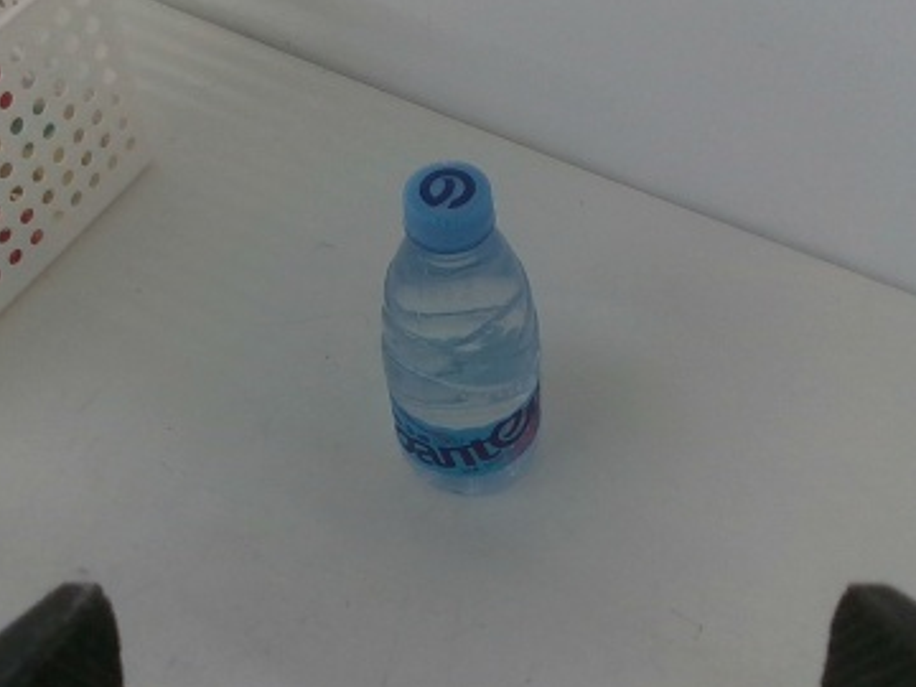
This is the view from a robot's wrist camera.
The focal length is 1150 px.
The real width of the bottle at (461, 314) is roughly 2.4 in.
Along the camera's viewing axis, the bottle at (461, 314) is 16.6 in out.
